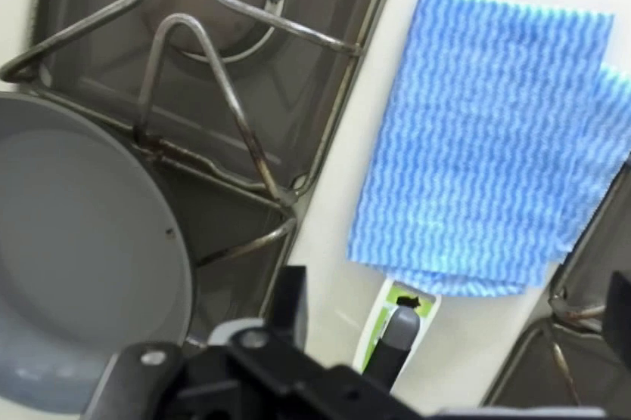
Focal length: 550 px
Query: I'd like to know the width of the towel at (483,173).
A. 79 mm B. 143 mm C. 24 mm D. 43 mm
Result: B. 143 mm
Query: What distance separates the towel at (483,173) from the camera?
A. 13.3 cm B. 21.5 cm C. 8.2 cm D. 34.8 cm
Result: D. 34.8 cm
